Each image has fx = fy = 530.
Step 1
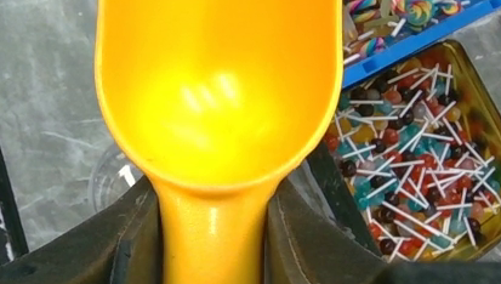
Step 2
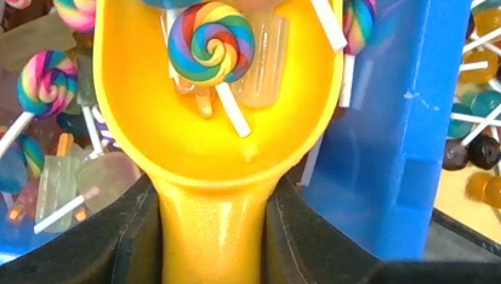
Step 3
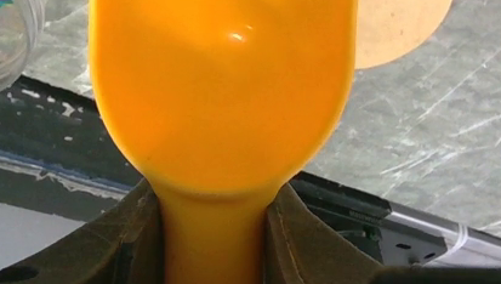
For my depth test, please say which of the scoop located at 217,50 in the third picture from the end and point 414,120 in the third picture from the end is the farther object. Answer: point 414,120 in the third picture from the end
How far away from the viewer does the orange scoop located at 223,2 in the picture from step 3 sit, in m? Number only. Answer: 0.103
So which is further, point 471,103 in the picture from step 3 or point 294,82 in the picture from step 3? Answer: point 471,103 in the picture from step 3
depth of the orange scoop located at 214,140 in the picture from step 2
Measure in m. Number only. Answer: 0.133
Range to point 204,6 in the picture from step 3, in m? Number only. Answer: 0.103
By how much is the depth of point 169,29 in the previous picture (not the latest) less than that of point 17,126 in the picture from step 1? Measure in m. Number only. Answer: 0.242
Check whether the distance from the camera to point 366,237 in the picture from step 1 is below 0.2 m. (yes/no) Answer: no
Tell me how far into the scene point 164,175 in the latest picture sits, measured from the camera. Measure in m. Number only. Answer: 0.112
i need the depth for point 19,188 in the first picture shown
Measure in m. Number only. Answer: 0.371
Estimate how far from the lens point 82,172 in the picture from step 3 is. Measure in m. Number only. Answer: 0.346
